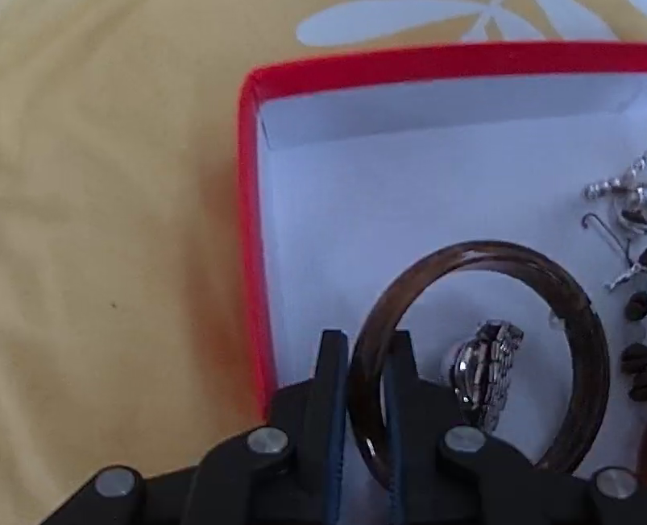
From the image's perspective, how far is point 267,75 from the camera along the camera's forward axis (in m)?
0.14

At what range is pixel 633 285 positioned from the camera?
0.14m

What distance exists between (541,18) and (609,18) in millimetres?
41

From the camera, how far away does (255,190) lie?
0.14 m

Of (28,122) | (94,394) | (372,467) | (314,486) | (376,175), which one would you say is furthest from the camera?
(28,122)

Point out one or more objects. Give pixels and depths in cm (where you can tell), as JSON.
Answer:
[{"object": "dark brown bangle", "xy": [566, 317]}, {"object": "red box", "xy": [259, 237], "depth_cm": 13.1}]

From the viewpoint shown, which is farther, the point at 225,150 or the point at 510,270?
the point at 225,150

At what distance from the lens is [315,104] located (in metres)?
0.16

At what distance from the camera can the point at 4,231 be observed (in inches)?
6.61

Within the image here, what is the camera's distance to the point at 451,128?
0.560ft

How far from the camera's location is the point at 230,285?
0.492 ft

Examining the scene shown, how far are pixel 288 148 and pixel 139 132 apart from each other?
6.1 cm

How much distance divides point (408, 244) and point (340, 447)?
82 millimetres

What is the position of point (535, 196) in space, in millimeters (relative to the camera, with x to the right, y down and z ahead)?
(74, -22, 160)

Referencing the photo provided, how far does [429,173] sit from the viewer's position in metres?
0.17

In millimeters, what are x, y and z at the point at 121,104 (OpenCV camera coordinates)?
(-86, -64, 187)

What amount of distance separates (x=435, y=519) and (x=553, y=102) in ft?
0.51

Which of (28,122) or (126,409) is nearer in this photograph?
(126,409)
